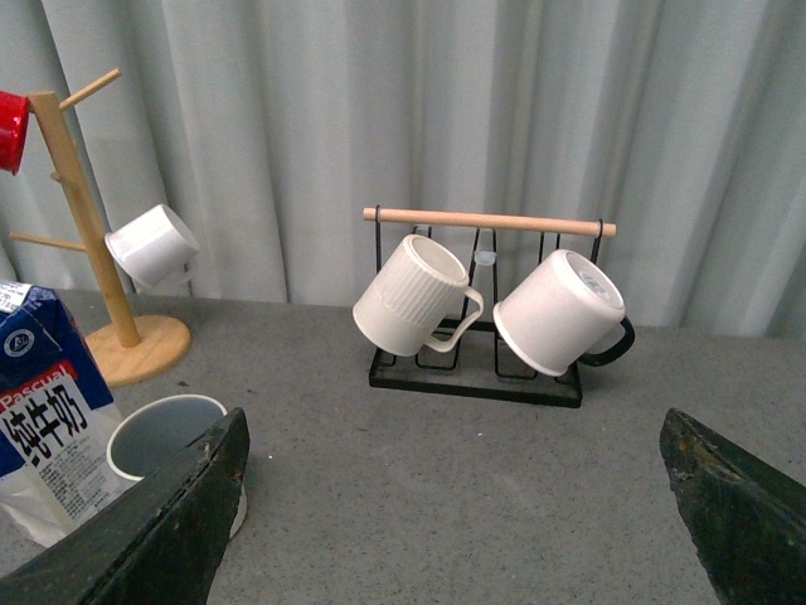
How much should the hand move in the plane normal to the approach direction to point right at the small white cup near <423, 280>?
0.9 centimeters to the right and 13.6 centimeters down.
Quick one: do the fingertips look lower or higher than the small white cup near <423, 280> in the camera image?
Lower.
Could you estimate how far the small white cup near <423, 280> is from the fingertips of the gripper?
35.7 centimeters.
